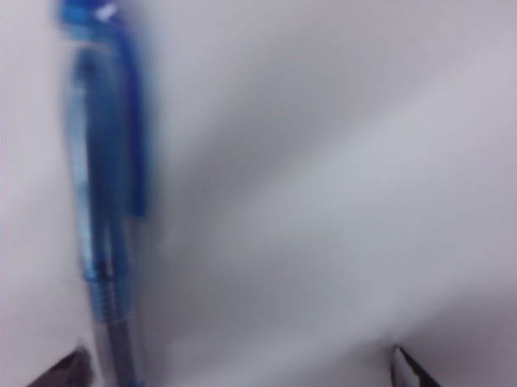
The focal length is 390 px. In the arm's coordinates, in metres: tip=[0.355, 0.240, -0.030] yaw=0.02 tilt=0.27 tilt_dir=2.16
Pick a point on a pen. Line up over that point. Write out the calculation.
Pen: pixel (105, 145)
Spot straight below the gripper: (251, 324)
Error right in the image: about -0.032 m
Error up in the image: about 0.050 m
Image right, in the arm's axes = (cos(yaw), sin(yaw)) = (cos(0.02), sin(0.02)) = (1.000, 0.020)
Image up, in the arm's axes = (-sin(yaw), cos(yaw)) = (-0.020, 1.000)
Move = error right * image right + error up * image up = -0.032 * (1.000, 0.020) + 0.050 * (-0.020, 1.000) = (-0.033, 0.049) m
Target = tip + move = (0.355, 0.240) + (-0.033, 0.049) = (0.322, 0.289) m
Distance to move = sqrt((-0.033)^2 + 0.049^2) = 0.059 m
Lined up before moving (within 0.02 m)? 0.059 >= 0.02, so no
